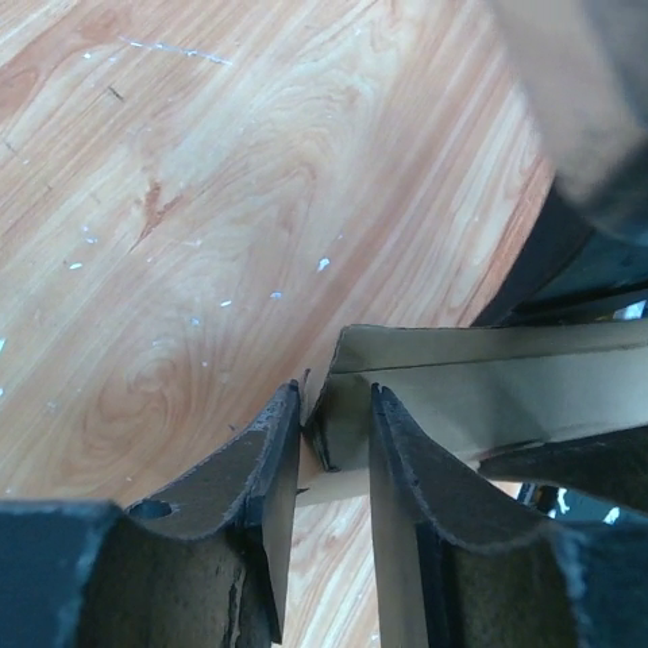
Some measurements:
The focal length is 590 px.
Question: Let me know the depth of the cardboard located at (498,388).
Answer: 16.5 cm

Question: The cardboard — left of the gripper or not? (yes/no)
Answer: No

